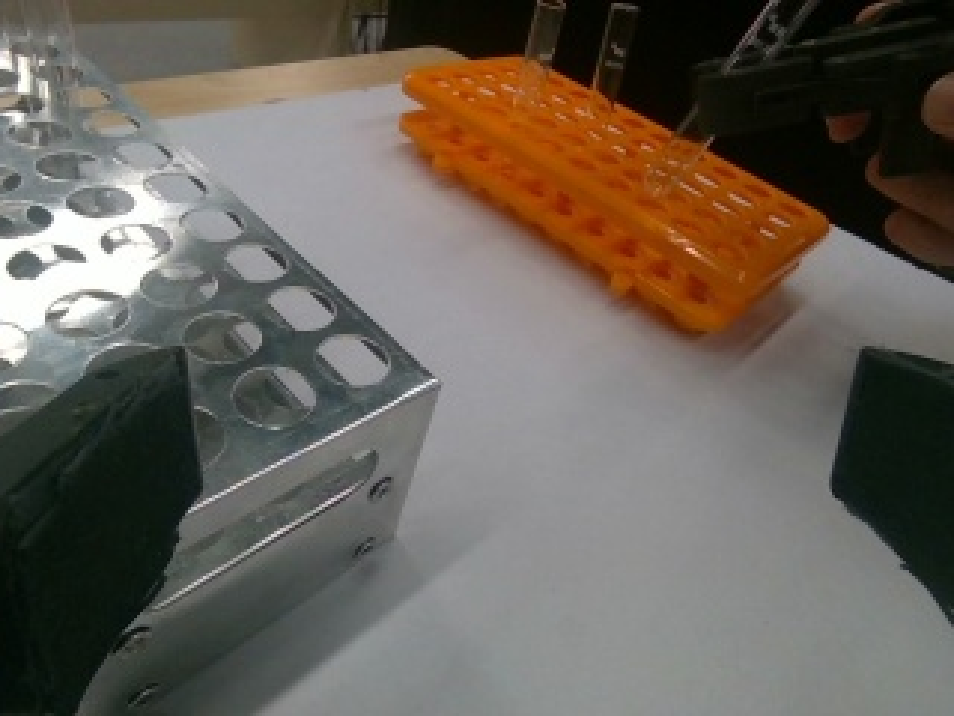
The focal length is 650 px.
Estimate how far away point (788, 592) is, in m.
0.228
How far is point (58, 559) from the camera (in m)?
0.060
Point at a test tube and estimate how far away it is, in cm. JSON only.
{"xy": [538, 70], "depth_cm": 33.9}
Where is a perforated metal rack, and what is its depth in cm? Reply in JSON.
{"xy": [49, 246], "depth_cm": 17.2}
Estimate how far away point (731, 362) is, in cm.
32.6
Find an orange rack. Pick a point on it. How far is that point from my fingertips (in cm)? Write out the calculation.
Where the fingertips would meet: pixel (505, 394), depth: about 11.2 cm
Orange rack: pixel (696, 252), depth: about 30.5 cm
Ahead = object depth - fingertip depth = 30.5 - 11.2 = 19.3 cm
Right of the fingertips: about 10.9 cm
Down from the fingertips: about -5.6 cm
Straight-line distance = sqrt(ahead^2 + right^2 + down^2) = sqrt(19.3^2 + 10.9^2 + (-5.6)^2) = 22.9 cm
